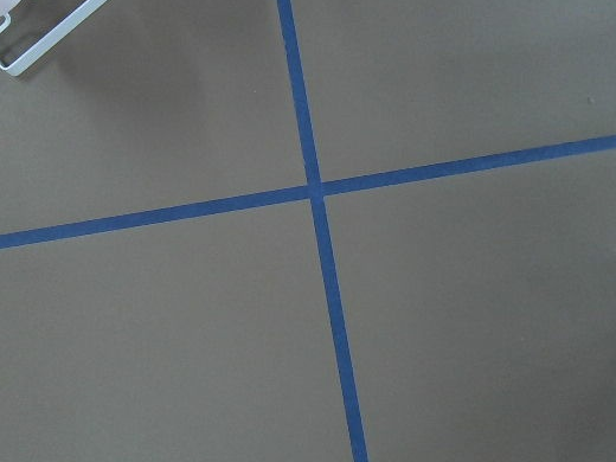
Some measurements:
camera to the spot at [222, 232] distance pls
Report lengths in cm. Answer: 39.2
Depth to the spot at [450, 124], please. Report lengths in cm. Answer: 40.0
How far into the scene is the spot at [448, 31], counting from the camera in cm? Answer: 40.4
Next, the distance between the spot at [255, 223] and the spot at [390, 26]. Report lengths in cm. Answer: 17.4
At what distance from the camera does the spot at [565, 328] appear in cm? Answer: 39.3
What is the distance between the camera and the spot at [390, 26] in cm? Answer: 40.4
